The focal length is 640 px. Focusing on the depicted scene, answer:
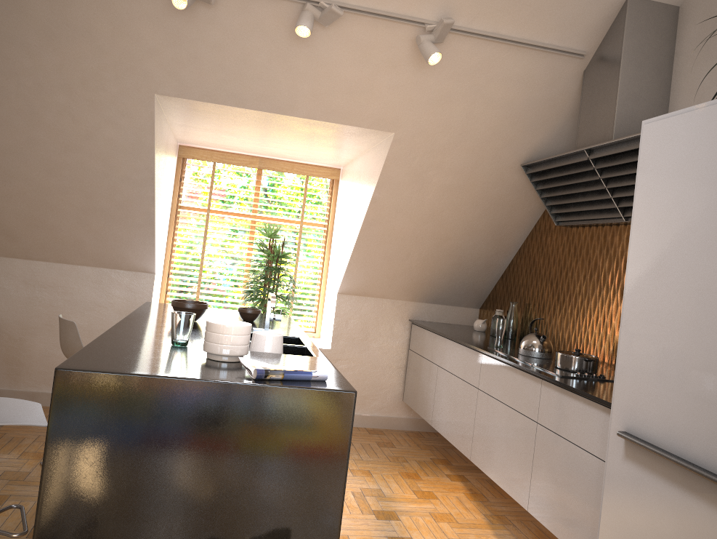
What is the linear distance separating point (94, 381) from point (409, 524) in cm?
207

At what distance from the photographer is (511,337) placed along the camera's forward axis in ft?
15.7

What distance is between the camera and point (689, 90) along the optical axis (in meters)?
3.24

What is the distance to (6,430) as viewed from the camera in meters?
4.25

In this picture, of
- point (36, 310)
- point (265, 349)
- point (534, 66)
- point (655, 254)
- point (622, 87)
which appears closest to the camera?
point (655, 254)

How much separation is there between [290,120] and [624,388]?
8.44 ft

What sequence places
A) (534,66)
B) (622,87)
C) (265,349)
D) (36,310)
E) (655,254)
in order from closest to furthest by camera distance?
(655,254), (265,349), (622,87), (534,66), (36,310)

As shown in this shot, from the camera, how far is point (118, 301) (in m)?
4.99

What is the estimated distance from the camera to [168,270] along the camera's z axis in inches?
224

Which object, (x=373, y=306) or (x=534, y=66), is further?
(x=373, y=306)

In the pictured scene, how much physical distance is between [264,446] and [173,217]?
12.4 ft

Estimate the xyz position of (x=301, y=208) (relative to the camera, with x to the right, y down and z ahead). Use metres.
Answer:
(-0.52, -0.56, 5.92)

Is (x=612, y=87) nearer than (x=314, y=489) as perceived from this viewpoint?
No

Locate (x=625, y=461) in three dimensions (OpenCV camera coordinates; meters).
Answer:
(0.91, 0.65, 2.23)

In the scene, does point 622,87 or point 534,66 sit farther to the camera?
point 534,66

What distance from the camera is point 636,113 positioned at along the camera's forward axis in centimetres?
335

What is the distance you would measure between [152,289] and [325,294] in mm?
1574

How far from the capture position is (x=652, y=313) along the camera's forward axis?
85.1 inches

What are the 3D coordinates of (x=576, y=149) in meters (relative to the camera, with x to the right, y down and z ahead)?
(1.22, -0.67, 3.57)

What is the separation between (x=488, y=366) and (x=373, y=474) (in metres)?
1.10

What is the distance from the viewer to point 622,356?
7.53 ft

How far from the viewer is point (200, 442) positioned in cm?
218

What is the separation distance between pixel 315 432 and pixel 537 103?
256cm
